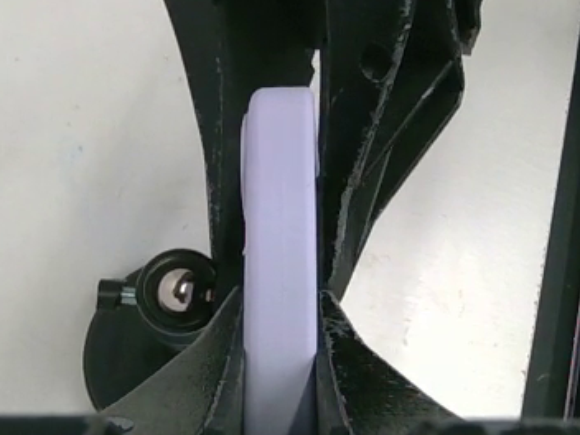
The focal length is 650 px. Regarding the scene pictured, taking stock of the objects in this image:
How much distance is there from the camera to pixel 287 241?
0.112 metres

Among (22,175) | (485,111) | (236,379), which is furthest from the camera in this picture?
(485,111)

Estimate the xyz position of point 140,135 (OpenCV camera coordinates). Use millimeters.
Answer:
(-92, -50, 398)

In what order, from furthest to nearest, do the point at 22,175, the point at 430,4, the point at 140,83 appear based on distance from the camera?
1. the point at 140,83
2. the point at 22,175
3. the point at 430,4

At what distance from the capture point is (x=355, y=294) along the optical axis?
391mm

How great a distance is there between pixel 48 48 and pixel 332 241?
299 mm

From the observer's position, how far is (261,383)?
10.5 cm

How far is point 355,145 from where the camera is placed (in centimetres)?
16.6

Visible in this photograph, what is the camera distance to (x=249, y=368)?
105 mm

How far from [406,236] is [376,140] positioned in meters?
0.243

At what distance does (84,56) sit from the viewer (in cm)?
40.9

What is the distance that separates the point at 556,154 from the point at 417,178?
0.346ft

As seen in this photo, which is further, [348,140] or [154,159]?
[154,159]

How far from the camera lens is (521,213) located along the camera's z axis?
0.427 metres

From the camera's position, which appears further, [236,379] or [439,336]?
[439,336]

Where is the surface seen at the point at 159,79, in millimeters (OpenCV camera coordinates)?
(-83, -87, 412)

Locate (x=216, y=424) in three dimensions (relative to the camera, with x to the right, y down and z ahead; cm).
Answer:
(-0.9, 2.4, 7.5)

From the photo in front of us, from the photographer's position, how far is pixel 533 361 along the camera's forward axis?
398 mm

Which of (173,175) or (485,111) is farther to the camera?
(485,111)

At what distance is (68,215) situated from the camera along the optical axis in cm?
37.6

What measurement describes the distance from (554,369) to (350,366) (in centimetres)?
34.8

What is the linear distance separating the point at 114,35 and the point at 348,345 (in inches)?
14.19

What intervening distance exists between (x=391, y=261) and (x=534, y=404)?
0.123 metres
